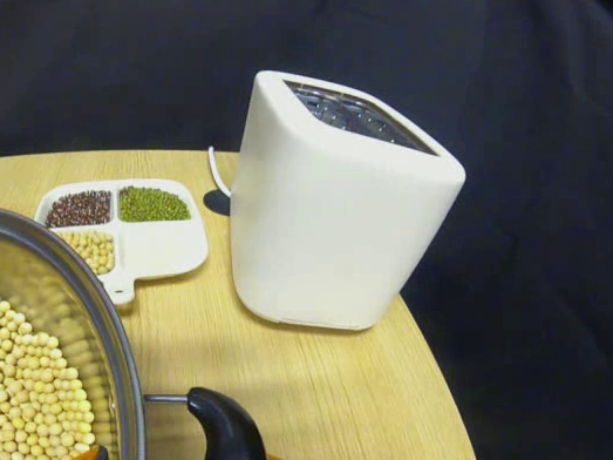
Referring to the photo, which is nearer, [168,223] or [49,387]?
[49,387]

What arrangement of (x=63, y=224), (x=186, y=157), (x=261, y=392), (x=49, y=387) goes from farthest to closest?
(x=186, y=157) > (x=63, y=224) > (x=261, y=392) > (x=49, y=387)

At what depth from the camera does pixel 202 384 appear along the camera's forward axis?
0.17 metres

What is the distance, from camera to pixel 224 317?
0.22m

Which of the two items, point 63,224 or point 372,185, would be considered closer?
point 372,185

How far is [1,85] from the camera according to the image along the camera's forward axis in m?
0.39

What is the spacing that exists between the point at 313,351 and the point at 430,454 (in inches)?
3.91

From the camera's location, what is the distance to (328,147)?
0.556 ft

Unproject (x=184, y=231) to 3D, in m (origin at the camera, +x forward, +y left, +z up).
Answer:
(0.269, 0.086, 0.000)

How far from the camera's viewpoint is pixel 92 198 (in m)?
0.29

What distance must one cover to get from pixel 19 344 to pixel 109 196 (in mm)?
183

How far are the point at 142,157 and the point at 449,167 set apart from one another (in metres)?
0.35

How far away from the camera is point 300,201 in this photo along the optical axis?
185 millimetres

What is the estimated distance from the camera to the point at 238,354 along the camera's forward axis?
199 millimetres

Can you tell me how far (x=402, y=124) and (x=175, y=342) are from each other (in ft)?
0.70

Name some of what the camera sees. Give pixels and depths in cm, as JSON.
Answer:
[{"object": "table", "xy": [329, 389], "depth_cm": 19.6}]

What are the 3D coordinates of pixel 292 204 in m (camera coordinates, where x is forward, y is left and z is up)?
(0.187, 0.006, 0.014)

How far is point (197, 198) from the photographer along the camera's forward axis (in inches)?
13.51
